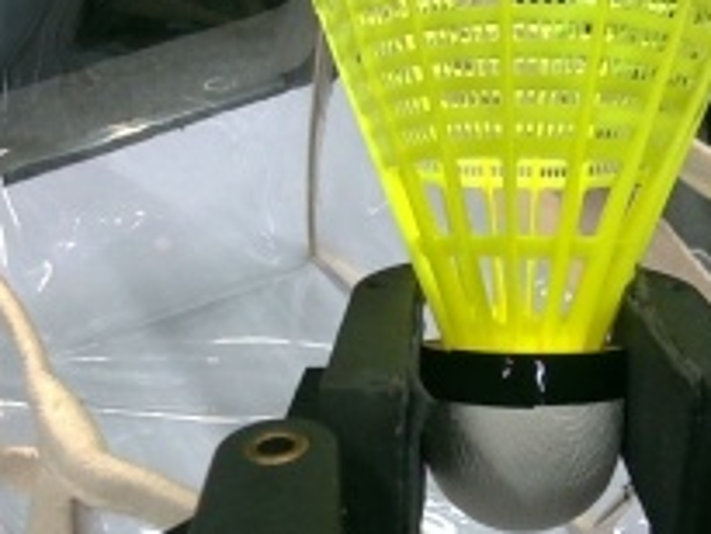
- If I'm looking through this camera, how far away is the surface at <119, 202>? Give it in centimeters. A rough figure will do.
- 41 centimeters.
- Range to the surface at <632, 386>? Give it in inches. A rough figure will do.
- 3 inches.
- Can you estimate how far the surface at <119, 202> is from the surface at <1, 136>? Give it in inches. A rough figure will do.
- 4 inches.
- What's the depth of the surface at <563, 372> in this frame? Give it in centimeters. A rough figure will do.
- 8 centimeters.
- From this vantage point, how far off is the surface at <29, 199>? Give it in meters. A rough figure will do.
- 0.41 meters.
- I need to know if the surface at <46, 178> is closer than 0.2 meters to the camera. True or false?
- False.
